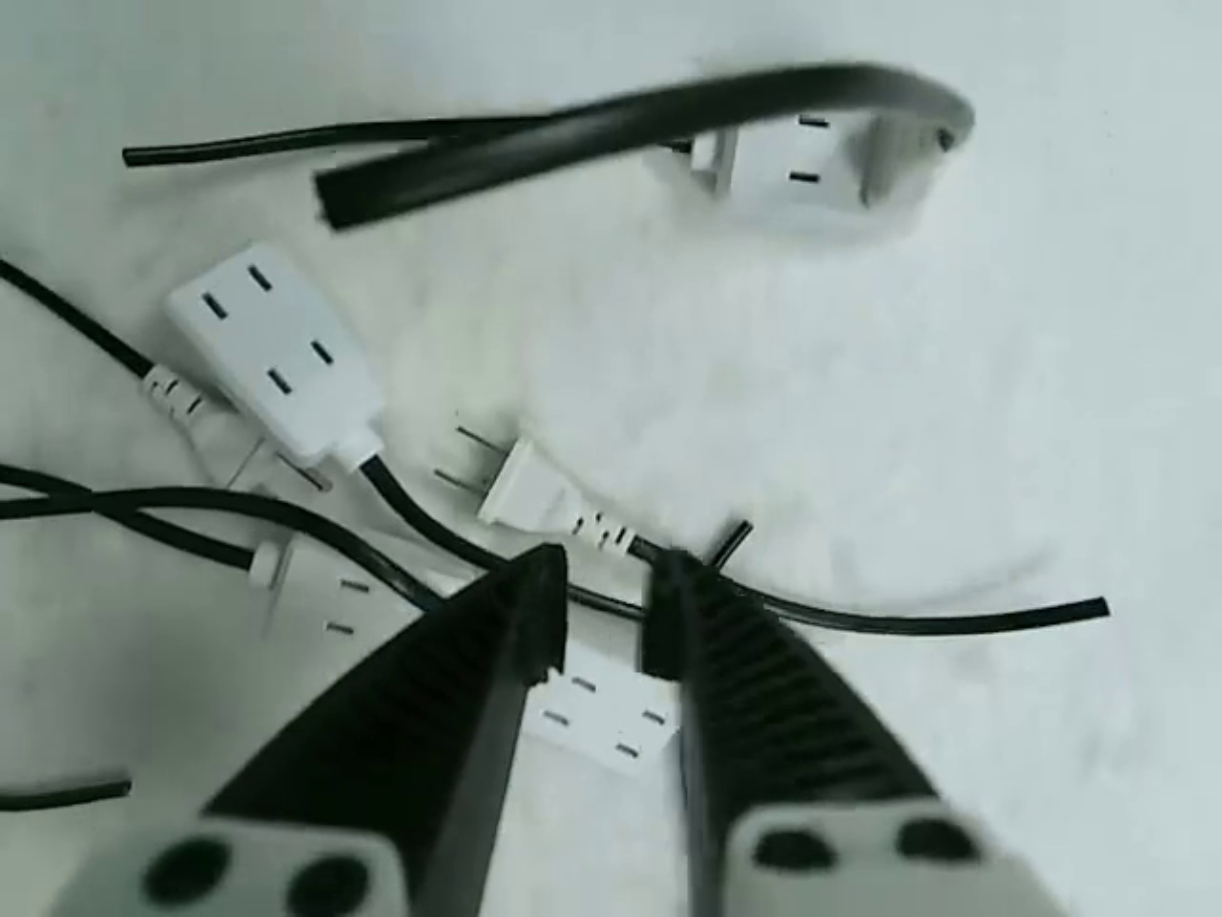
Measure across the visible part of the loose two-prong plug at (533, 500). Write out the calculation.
Actual size ≈ 2.0 cm
Opposite edges: (510, 527), (560, 469)
Apparent size = √((560 − 510)² + (527 − 469)²) = 77 px
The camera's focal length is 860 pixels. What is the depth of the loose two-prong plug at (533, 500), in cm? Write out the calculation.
Distance from the camera = focal length × actual size / apparent size = 860 × 2.0 / 77 = 22.3 cm
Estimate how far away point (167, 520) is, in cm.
23.3
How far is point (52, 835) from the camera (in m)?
0.253
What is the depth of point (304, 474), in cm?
22.8
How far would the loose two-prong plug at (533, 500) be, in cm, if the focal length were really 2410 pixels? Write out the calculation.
Distance from the camera = focal length × actual size / apparent size = 2410 × 2.0 / 77 = 62.6 cm
